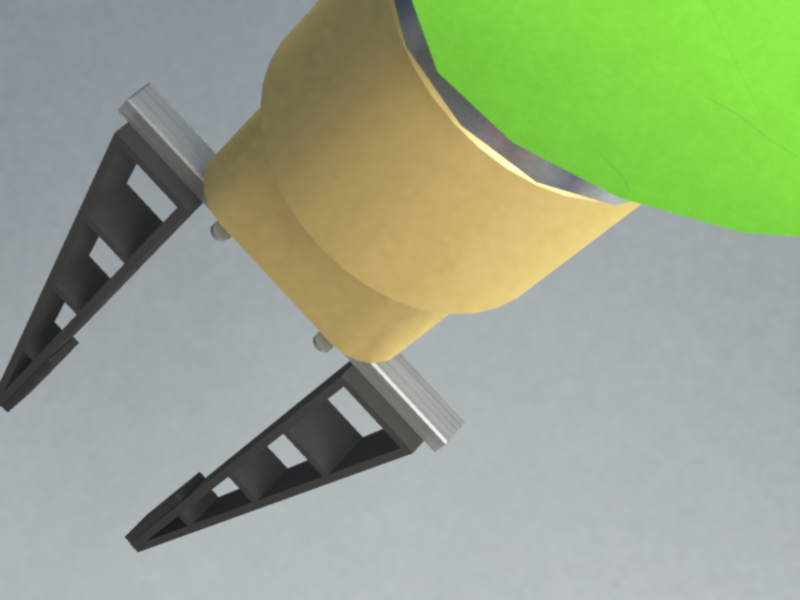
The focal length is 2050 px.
closest to cam between point (474, 297) and point (619, 231)? -> point (474, 297)
Which is the more faraway one, point (656, 214) or point (167, 525)? -> point (656, 214)
Point (189, 548) is how far from the camera in mm? Just the number. -> 691
How far away from the viewer does point (538, 167) sit in mm? Just the number. -> 365
does the camera sit more than 900 millimeters from point (194, 479)
Answer yes or no. -> no
